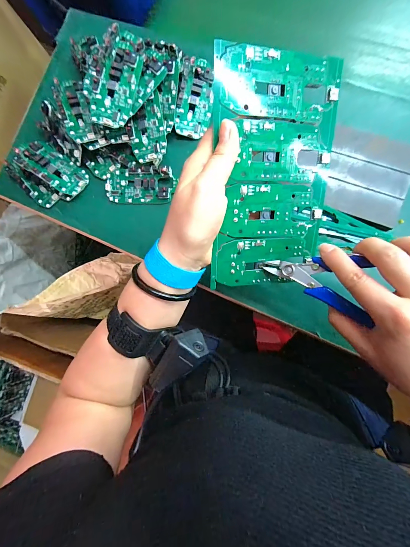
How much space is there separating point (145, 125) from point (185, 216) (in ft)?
0.651

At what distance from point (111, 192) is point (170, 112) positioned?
126mm

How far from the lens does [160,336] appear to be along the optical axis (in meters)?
0.241

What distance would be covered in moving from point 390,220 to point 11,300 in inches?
28.81

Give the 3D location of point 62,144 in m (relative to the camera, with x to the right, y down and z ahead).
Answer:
(-0.197, -0.178, 0.344)

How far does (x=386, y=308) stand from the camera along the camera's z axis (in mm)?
171

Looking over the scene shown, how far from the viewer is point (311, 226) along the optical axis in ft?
0.797

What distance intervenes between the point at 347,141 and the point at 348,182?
0.048 metres

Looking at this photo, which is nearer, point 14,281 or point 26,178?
point 26,178

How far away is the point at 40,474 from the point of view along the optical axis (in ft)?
0.613

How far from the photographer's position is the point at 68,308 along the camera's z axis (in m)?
0.603

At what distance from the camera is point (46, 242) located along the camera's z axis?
2.142ft

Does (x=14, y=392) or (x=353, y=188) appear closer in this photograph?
(x=353, y=188)

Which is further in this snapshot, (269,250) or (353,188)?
(353,188)

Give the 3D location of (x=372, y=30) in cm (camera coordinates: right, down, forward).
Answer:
(21.5, -31.2, 32.0)

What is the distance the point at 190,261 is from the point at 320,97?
0.172 m

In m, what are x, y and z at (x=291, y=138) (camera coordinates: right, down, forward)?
(0.074, -0.115, 0.212)

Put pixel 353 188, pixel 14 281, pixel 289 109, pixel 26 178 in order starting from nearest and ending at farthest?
pixel 289 109 < pixel 353 188 < pixel 26 178 < pixel 14 281

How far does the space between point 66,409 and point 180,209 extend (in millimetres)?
212

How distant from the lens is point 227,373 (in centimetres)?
37.3

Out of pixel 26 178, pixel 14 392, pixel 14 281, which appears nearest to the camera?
pixel 26 178

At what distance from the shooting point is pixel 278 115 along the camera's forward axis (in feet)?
0.667

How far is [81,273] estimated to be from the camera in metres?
0.499
